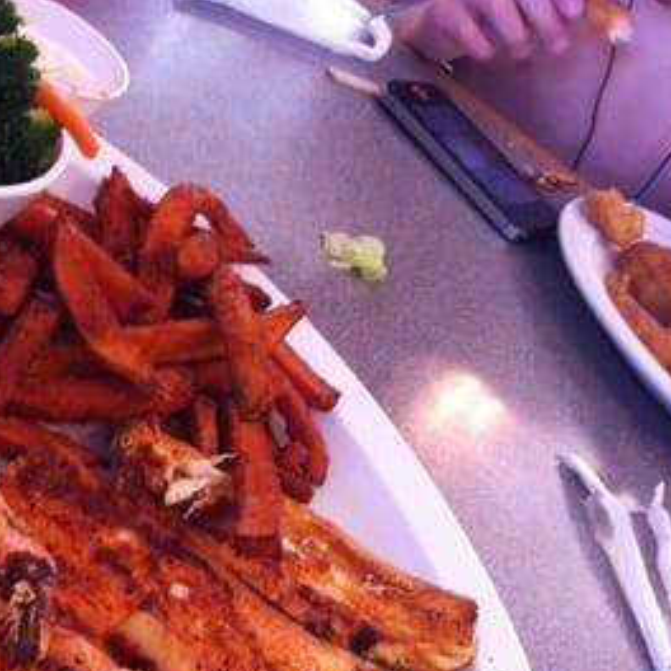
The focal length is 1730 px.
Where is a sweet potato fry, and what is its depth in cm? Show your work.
Location: (166, 341)
Opposite edges: (31, 364), (303, 313)
Span in the image = √((303 − 31)² + (364 − 313)²) = 277 px
Actual span ≈ 7.0 cm
Depth = focal length × actual span / span in the image = 1730 × 7.0 / 277 = 43.7 cm
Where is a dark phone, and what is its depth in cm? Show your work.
Location: (468, 161)
Opposite edges: (392, 82), (545, 235)
Span in the image = √((545 − 392)² + (235 − 82)²) = 216 px
Actual span ≈ 8.7 cm
Depth = focal length × actual span / span in the image = 1730 × 8.7 / 216 = 69.7 cm
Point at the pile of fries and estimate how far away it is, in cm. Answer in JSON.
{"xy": [85, 336], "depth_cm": 42.5}
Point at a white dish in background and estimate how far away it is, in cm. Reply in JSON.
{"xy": [646, 364], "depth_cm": 61.0}
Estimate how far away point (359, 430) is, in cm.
49.4
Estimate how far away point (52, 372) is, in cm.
43.1
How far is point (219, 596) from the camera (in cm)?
41.4
